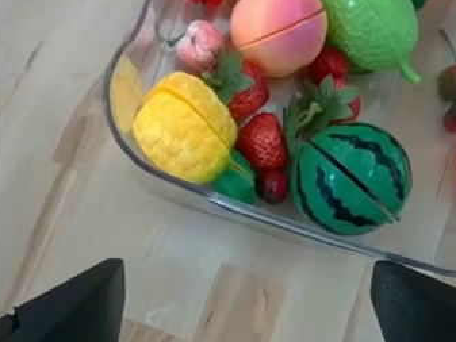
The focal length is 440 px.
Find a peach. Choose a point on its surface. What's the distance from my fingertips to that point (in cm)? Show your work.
Where the fingertips would meet: at (251, 278), depth ≈ 11.0 cm
Peach: at (278, 25), depth ≈ 22.9 cm
Forward = object depth - fingertip depth = 22.9 - 11.0 = 11.9 cm
Right of the fingertips ≈ 2.5 cm
Down from the fingertips ≈ -11.2 cm
Distance = √(forward² + right² + down²) = √(11.9² + 2.5² + (-11.2)²) = 16.5 cm
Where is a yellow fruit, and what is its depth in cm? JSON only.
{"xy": [180, 127], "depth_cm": 21.3}
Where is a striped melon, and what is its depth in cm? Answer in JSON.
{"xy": [353, 177], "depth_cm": 21.9}
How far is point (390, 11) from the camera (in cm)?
24.3
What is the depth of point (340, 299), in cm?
26.8
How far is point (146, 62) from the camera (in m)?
0.260
